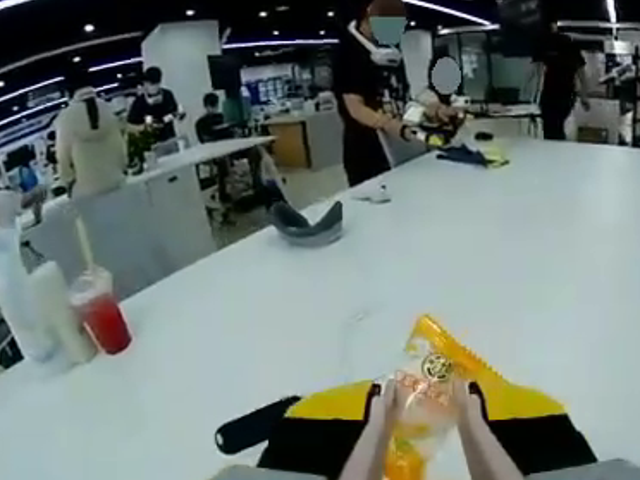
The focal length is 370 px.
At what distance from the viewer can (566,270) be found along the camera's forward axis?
507 millimetres

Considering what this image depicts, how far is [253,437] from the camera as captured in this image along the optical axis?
13.99 inches

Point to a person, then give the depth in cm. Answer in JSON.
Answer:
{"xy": [372, 80], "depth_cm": 135.5}

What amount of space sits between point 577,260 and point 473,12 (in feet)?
19.945

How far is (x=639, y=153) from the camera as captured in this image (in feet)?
3.388

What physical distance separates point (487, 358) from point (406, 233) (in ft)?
1.368

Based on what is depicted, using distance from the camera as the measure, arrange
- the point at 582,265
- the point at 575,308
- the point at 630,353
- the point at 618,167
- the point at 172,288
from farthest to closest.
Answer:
the point at 618,167
the point at 172,288
the point at 582,265
the point at 575,308
the point at 630,353

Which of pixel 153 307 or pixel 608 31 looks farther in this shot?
pixel 608 31

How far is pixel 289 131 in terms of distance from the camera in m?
4.623

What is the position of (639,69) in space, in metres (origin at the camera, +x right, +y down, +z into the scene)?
(4.064, -2.272, 2.993)

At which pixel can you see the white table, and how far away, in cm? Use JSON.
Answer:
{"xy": [597, 284], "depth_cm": 45.0}

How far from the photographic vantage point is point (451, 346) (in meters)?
0.141

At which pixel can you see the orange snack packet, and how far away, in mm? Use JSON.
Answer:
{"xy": [432, 389], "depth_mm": 129}

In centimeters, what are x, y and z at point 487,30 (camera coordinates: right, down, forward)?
(267.5, -361.2, 495.4)

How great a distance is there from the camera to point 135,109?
3285mm

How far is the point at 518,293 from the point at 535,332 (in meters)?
0.098

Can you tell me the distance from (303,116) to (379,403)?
15.411 feet

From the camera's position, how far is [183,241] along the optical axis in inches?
101.73

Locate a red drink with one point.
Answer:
(97, 313)

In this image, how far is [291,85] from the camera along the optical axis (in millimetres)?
5713

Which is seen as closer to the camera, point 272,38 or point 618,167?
point 618,167
